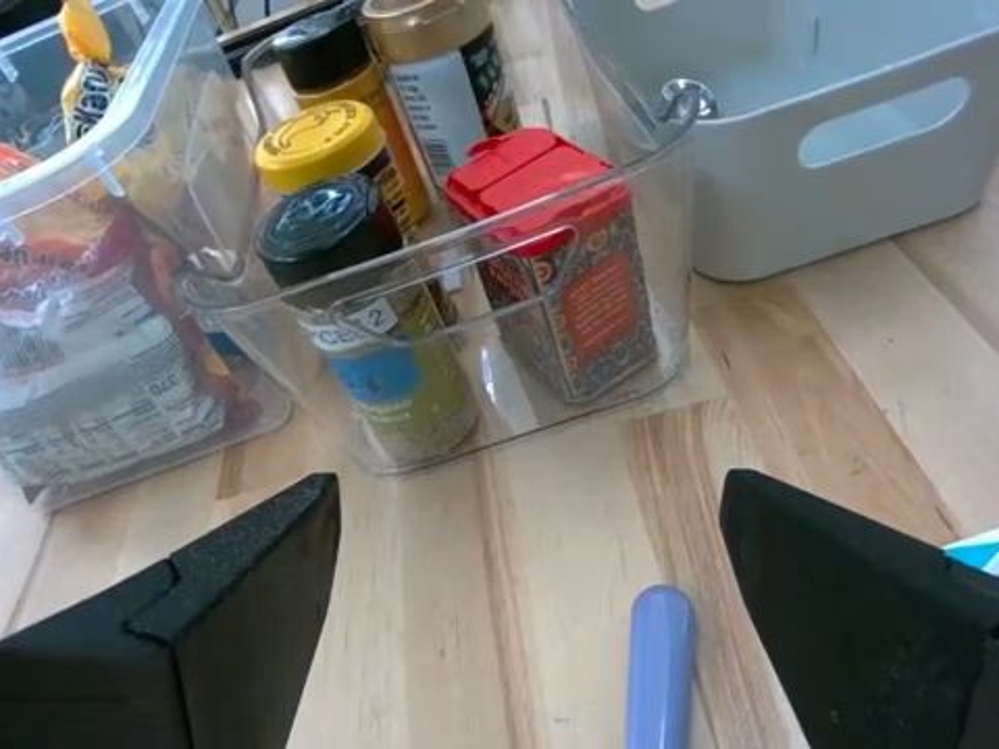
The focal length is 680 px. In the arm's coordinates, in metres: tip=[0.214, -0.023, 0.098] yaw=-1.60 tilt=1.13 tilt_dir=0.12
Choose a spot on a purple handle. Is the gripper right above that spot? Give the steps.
Purple handle: at (662, 650)
Where the gripper would land: (626, 709)
Gap right in the picture ≈ 0.013 m
Gap up in the picture ≈ 0.013 m
Picture right, in the arm's axes = (cos(yaw), sin(yaw)) = (cos(-1.60), sin(-1.60)) = (-0.029, -1.000)
Picture up, in the arm's axes = (-sin(yaw), cos(yaw)) = (1.000, -0.029)
Move = gap right × picture right + gap up × picture up = 0.013 × (-0.029, -1.000) + 0.013 × (1.000, -0.029) = (0.013, -0.013) m
Target = tip + move = (0.214, -0.023) + (0.013, -0.013) = (0.227, -0.036) m
Distance to move = √(0.013² + (-0.013)²) = 0.018 m
Lined up (within 0.02 m)? 0.018 < 0.02, so yes
